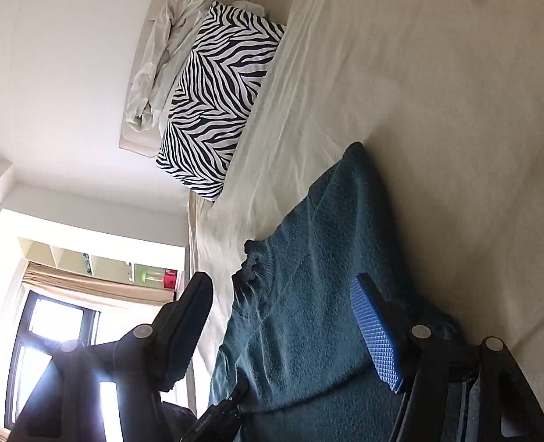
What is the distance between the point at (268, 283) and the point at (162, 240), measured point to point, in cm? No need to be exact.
204 cm.

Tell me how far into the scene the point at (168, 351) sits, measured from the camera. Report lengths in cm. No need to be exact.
7 cm.

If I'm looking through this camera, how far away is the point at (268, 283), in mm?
361 mm.

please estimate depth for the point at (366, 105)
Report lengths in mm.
219 mm.

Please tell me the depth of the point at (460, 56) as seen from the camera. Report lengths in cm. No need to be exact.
12 cm.

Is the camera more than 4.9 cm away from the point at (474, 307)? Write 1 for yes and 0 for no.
1

